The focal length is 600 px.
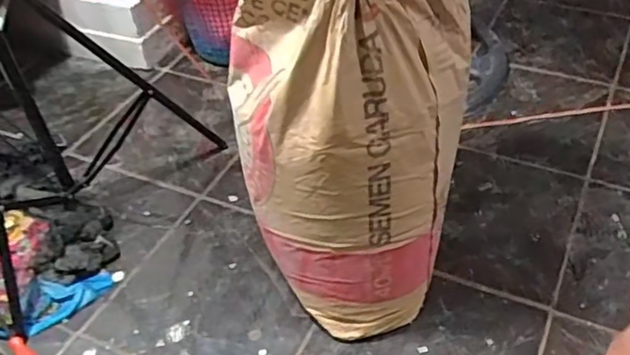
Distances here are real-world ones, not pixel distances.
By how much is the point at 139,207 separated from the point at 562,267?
716 mm

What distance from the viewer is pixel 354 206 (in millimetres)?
719

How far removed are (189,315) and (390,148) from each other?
406 millimetres

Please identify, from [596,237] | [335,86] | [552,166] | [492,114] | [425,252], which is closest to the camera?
[335,86]

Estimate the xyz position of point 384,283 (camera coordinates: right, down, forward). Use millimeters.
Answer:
(92, 139, 783)

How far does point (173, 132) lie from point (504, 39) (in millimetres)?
753

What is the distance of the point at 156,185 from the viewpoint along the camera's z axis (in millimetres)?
1094

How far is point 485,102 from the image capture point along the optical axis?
1.202 meters

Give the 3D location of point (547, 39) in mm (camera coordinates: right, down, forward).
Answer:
(533, -313, 1365)

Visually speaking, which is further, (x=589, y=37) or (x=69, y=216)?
(x=589, y=37)

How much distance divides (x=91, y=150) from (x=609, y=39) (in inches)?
44.74

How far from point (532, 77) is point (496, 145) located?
0.833 ft

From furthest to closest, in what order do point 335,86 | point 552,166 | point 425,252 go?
point 552,166
point 425,252
point 335,86

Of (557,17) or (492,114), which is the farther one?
(557,17)

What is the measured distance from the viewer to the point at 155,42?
1336 millimetres

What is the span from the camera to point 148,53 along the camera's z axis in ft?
4.418

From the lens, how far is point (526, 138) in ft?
3.645

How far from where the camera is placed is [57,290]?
2.991 ft

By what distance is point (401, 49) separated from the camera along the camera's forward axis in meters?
0.659

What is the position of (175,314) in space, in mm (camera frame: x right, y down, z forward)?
(-201, 199, 885)

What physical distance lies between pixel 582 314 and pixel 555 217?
192mm

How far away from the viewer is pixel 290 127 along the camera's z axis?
27.43 inches

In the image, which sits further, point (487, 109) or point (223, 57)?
point (223, 57)
